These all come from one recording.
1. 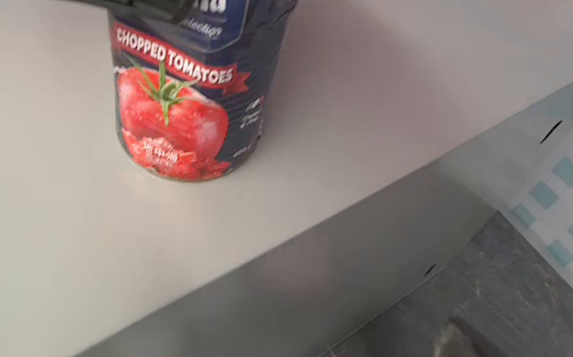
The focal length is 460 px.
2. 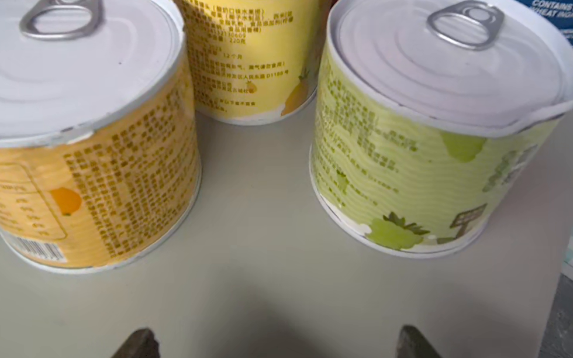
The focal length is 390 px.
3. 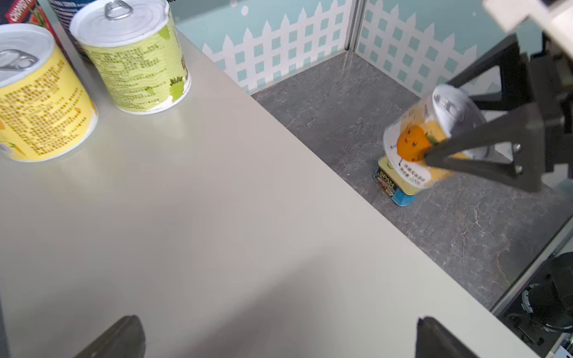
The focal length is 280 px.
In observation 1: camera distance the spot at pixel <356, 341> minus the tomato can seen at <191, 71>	16.3 inches
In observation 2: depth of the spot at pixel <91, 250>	4.8 inches
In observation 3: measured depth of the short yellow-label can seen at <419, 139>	10.2 inches
